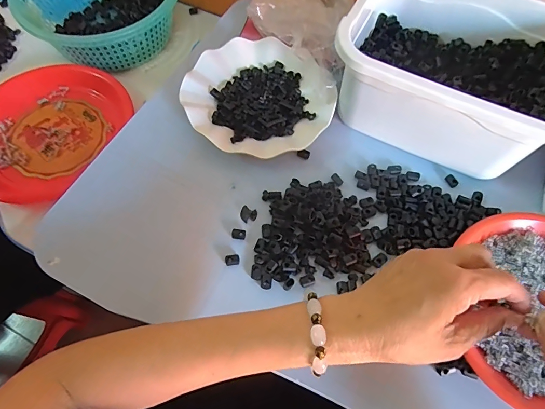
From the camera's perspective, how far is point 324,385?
33.8 centimetres

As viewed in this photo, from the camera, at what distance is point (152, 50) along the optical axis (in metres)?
0.56

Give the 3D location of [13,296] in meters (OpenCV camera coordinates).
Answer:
(-0.428, 0.152, 0.600)

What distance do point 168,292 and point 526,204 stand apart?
1.337 feet

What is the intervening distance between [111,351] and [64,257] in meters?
0.15

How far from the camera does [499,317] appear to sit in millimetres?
258

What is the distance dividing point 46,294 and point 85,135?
30.9 centimetres

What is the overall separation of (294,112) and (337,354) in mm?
293

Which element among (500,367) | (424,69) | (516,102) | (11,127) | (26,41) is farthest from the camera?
(26,41)

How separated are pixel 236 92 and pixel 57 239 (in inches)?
10.44

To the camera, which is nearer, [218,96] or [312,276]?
[312,276]

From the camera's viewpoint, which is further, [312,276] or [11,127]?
[11,127]

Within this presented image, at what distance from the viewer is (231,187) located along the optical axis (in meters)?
0.41

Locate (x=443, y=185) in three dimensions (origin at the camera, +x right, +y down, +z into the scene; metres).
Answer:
(0.199, -0.023, 0.424)

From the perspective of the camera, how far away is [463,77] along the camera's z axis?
0.43 metres

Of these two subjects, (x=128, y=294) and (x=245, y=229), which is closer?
(x=128, y=294)

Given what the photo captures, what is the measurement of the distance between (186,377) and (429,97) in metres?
0.31

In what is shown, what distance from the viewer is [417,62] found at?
0.45 m

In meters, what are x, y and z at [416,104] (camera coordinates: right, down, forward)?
(0.149, -0.104, 0.376)

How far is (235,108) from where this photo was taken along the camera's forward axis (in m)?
0.44

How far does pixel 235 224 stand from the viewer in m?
0.39

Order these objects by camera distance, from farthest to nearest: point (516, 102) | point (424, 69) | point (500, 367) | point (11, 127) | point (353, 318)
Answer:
point (11, 127), point (424, 69), point (516, 102), point (500, 367), point (353, 318)

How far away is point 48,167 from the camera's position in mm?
493
